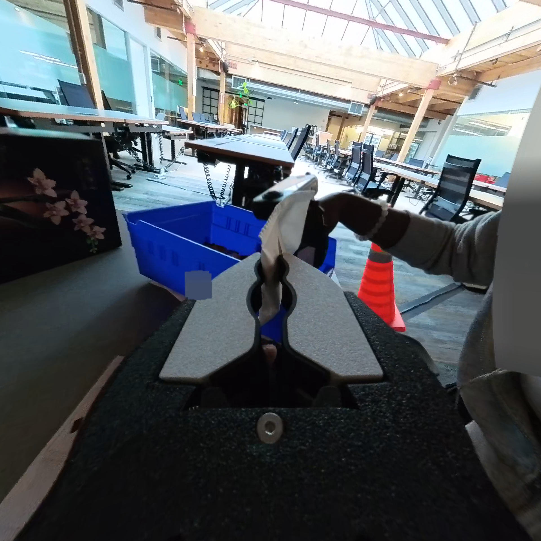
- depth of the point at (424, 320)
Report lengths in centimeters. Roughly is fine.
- about 158cm
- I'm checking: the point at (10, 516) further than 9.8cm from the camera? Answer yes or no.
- yes
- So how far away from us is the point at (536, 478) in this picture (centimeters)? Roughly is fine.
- about 22cm
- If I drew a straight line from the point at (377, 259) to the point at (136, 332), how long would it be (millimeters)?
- about 1172mm
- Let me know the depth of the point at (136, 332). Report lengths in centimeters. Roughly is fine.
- about 29cm
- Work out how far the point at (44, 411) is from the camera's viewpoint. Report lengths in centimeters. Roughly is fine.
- about 21cm
